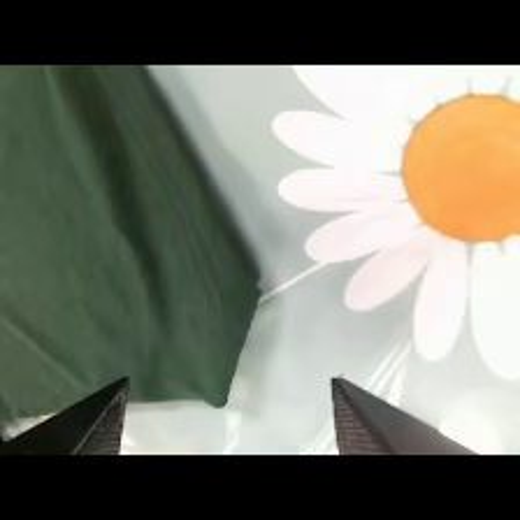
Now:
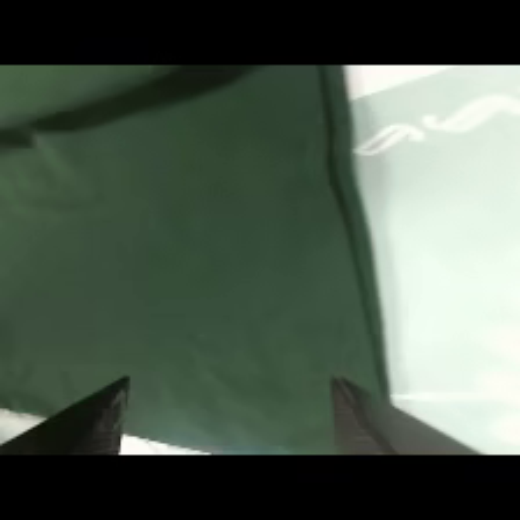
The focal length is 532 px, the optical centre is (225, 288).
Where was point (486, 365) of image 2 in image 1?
[318, 224]
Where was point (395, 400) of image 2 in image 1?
[272, 305]
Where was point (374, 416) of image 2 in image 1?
on the gripper
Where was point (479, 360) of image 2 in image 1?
[310, 222]
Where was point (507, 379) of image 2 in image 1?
[344, 230]
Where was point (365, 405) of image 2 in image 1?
on the gripper
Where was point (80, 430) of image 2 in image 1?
on the gripper
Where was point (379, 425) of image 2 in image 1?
on the gripper
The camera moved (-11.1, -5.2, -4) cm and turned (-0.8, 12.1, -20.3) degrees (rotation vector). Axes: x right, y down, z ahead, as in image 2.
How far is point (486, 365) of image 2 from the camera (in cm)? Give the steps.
Match in image 1: (318, 224)
Lens distortion: small
Without the rotation = (318, 224) rotated by (0.8, -12.1, 20.3) degrees = (224, 234)
Shift in x = 224 − 486 = -262 px
Pixels from centre = 224 − 225 = -1 px
Depth = (focal length × move right − pixels from centre × move ahead) ÷ shift = (532 × (-11.1) − (-1) × (-4)) ÷ (-262) = (-5905.2 − 4) ÷ (-262) = -5909.2 ÷ (-262) = 22.6 cm
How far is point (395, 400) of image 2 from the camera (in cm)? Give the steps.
Match in image 1: (272, 305)
Lens distortion: small
Without the rotation = (272, 305) rotated by (0.8, -12.1, 20.3) degrees = (154, 293)
Shift in x = 154 − 395 = -241 px
Pixels from centre = 154 − 225 = -71 px
Depth = (focal length × move right − pixels from centre × move ahead) ÷ shift = (532 × (-11.1) − (-71) × (-4)) ÷ (-241) = (-5905.2 − 284) ÷ (-241) = -6189.2 ÷ (-241) = 25.7 cm
